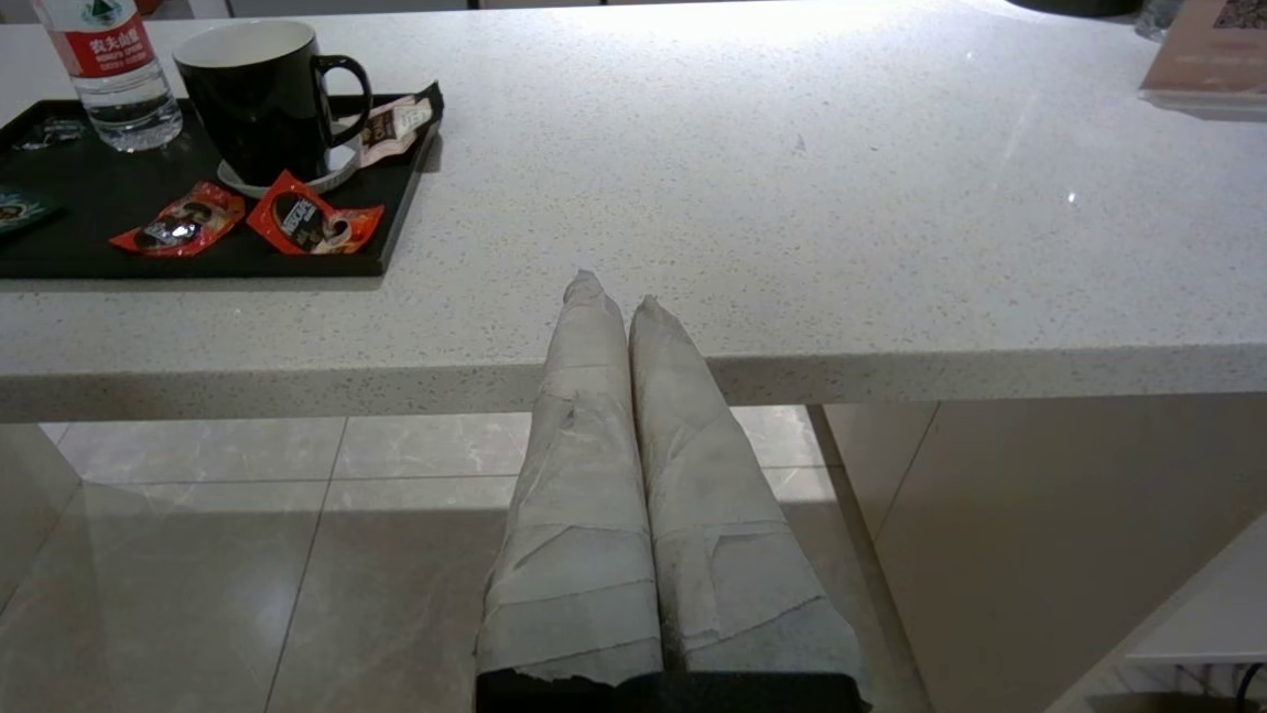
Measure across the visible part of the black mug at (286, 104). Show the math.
Real size ≈ 11.1 cm
Endpoints: (247, 22), (320, 175)
Apparent size = √((320 − 247)² + (175 − 22)²) = 170 px
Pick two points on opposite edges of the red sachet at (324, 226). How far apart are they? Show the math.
Real size ≈ 6.8 cm
Endpoints: (259, 203), (367, 242)
Apparent size = √((367 − 259)² + (242 − 203)²) = 115 px
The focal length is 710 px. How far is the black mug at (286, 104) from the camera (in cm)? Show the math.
Depth = focal length × real size ÷ apparent size = 710 × 11.1 ÷ 170 = 46.4 cm
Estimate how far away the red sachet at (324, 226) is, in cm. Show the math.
Depth = focal length × real size ÷ apparent size = 710 × 6.8 ÷ 115 = 42.0 cm
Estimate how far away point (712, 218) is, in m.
0.473
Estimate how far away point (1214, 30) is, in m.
0.561
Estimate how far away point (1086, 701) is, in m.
0.747
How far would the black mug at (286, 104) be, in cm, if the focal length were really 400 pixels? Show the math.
Depth = focal length × real size ÷ apparent size = 400 × 11.1 ÷ 170 = 26.1 cm
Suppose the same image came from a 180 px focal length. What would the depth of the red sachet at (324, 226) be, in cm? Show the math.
Depth = focal length × real size ÷ apparent size = 180 × 6.8 ÷ 115 = 10.6 cm
